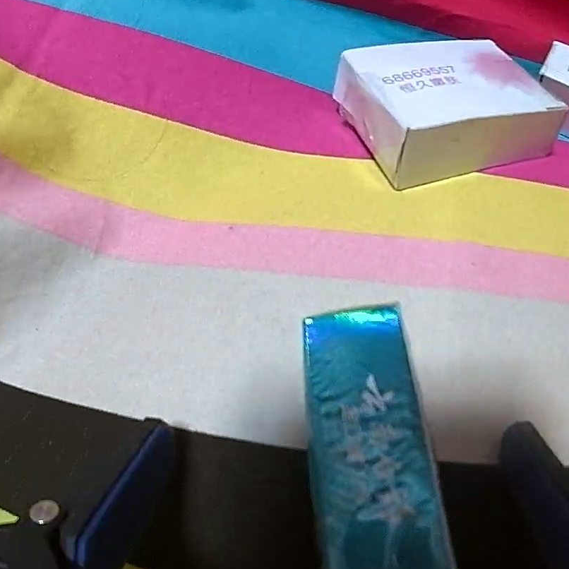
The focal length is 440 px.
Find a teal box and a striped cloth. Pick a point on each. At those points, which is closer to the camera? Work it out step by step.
Teal box: pixel (376, 476), depth ≈ 8.2 cm
Striped cloth: pixel (121, 144), depth ≈ 16.2 cm
Compare the depths: 8.2 < 16.2
Closer: teal box
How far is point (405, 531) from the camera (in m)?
0.076
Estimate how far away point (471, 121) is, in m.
0.155
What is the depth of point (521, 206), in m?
0.172
